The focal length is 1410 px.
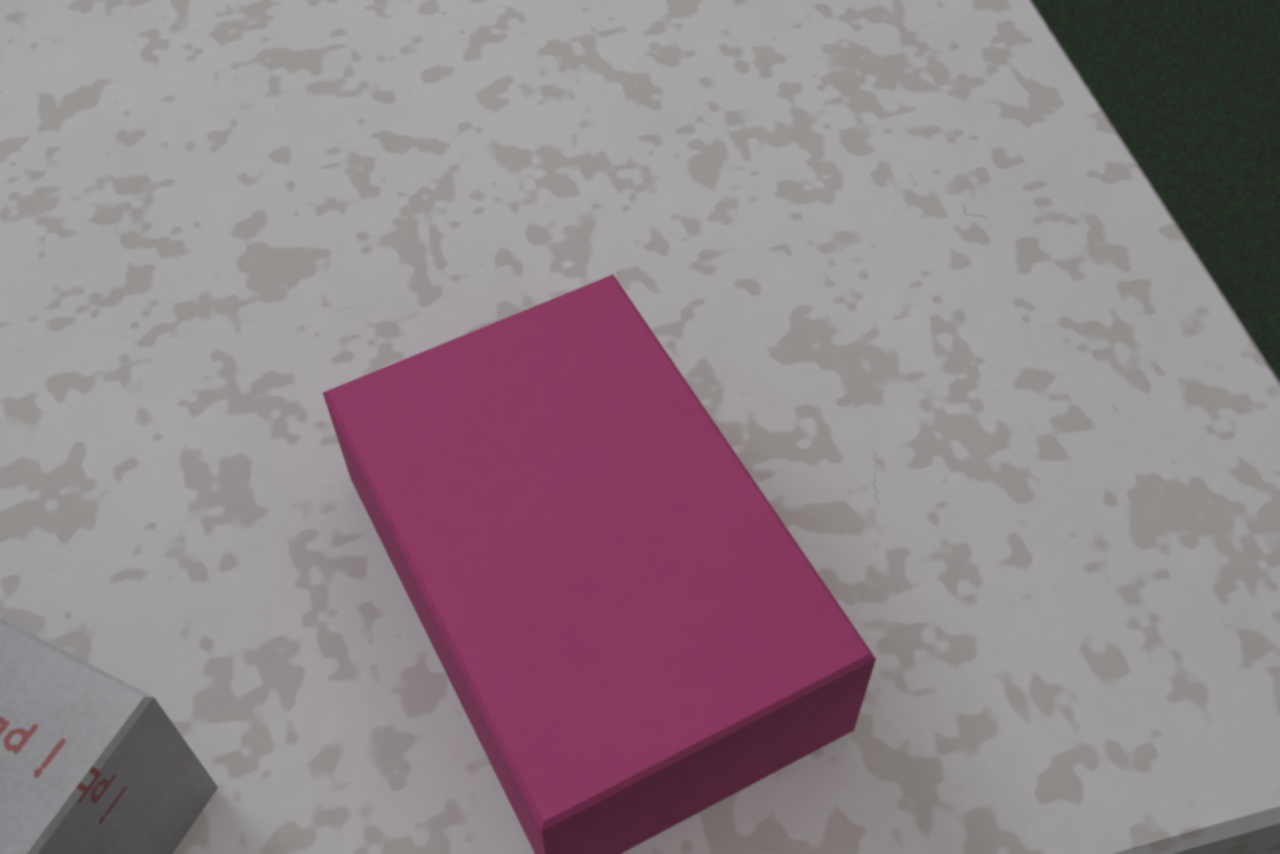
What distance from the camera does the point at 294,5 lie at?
0.325 meters

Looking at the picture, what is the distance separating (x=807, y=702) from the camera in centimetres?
20.1

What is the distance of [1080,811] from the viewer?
21.7 cm

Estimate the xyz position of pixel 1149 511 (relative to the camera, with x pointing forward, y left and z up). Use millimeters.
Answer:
(247, -89, -15)

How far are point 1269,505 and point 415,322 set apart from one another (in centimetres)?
15.9

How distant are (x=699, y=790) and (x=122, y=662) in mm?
98

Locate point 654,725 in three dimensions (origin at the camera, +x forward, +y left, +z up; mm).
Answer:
(195, -2, -41)

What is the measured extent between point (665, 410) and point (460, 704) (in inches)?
2.27

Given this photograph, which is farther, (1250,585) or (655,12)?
(655,12)

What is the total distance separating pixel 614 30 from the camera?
319mm

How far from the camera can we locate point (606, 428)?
22.4cm

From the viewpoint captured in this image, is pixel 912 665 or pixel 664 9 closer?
pixel 912 665

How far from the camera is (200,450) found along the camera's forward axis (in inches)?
10.05

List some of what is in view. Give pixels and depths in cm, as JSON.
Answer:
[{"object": "box", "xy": [597, 572], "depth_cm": 20.9}]

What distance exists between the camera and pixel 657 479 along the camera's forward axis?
0.218 metres

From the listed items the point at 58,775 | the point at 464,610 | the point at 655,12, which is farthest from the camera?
the point at 655,12

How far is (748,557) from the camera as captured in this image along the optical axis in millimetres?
210

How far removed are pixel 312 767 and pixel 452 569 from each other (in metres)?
0.042
